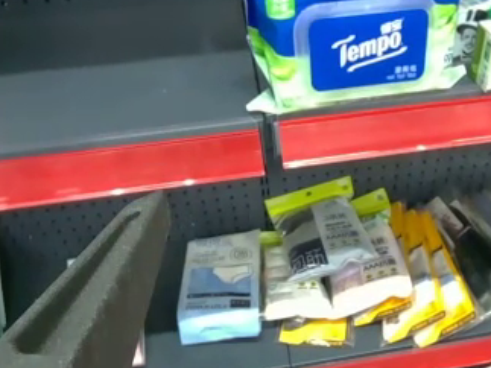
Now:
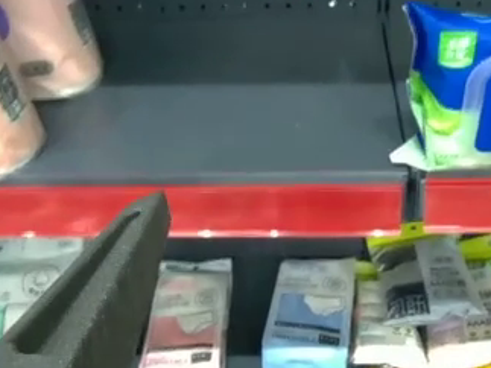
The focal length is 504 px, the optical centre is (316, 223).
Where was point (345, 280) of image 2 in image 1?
[251, 249]
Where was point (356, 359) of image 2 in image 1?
[268, 316]
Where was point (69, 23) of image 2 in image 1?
out of view
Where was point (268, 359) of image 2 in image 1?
[185, 331]
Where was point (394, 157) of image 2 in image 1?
[250, 107]
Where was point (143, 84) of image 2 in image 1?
[13, 72]
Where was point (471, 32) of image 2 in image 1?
out of view
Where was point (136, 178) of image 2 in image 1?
[12, 151]
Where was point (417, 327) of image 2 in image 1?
[320, 279]
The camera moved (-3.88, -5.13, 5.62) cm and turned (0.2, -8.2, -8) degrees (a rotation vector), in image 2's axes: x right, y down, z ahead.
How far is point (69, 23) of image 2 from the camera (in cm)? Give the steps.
Same point in image 1: out of view, so can't triangulate
Estimated depth ~ 43.1 cm
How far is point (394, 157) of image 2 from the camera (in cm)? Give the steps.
Same point in image 1: (250, 107)
Lens distortion: small
With the camera's turn undone = (250, 107) rotated by (-0.2, 8.2, 8) degrees = (339, 107)
Disparity in x = 339 - 394 = -55 px
Pixels from centre = 339 - 316 = 23 px
Depth = (focal length * move right - pixels from centre * move ahead) / disparity = (504 * (-3.88) - 23 * 5.62) / (-55) = (-1955.52 - 129.26) / (-55) = -2084.78 / (-55) = 37.9 cm
